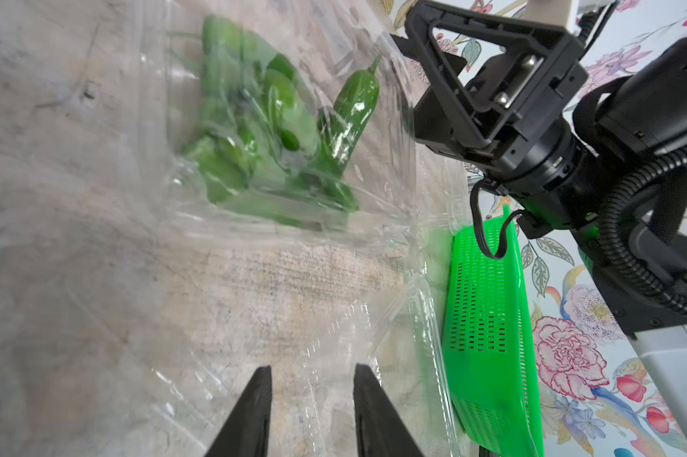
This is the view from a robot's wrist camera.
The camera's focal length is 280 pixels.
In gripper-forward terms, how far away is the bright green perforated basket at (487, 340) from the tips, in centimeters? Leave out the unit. 19.4
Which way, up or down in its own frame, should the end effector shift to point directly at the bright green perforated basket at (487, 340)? down
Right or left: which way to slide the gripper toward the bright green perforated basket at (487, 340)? right
